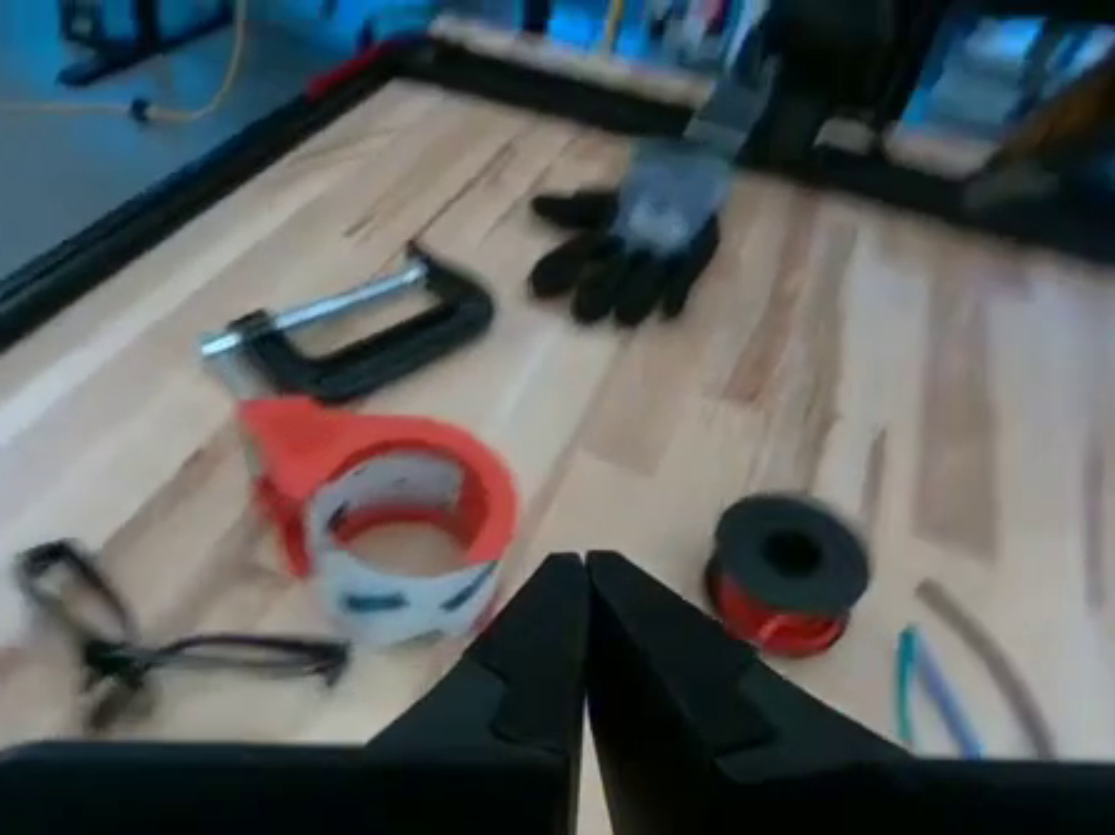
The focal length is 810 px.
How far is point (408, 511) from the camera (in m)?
0.40
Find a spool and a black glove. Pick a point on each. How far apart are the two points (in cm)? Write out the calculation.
Spool: at (786, 571), depth ≈ 35.4 cm
Black glove: at (628, 278), depth ≈ 52.8 cm
Gap across the image ≈ 17.1 cm
Depth gap = 52.8 − 35.4 = 17.4 cm
Distance = √(gap across the image² + depth gap²) = √(17.1² + 17.4²) = 24.4 cm
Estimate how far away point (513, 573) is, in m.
0.38
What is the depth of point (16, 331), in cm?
46.6
